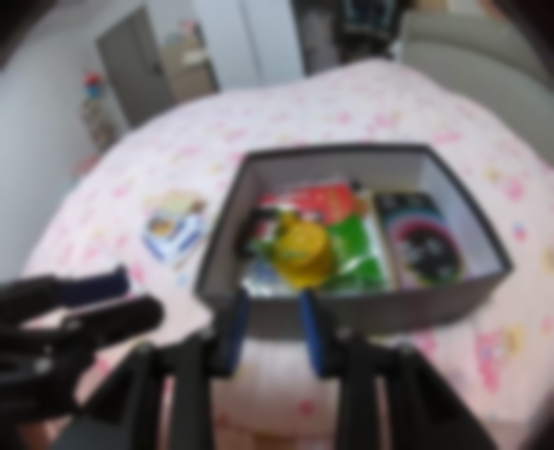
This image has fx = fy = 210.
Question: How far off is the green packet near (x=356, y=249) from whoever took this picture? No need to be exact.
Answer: 0.22 metres

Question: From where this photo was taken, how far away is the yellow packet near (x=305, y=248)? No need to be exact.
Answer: 0.19 metres

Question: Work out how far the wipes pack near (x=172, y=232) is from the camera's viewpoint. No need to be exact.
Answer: 0.34 metres

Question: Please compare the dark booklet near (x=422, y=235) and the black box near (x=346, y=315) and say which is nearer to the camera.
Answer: the black box

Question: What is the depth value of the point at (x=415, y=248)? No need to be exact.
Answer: 0.22 metres

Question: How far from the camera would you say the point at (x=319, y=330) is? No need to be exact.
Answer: 0.08 metres

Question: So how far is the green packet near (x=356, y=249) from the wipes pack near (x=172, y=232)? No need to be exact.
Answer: 0.29 metres

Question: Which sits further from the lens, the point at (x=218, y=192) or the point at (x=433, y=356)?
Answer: the point at (x=218, y=192)

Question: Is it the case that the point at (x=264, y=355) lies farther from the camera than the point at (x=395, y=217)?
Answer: no

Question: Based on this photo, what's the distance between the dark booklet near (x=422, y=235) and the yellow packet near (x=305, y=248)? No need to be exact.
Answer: 0.16 metres

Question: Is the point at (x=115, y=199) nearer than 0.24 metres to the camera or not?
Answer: no

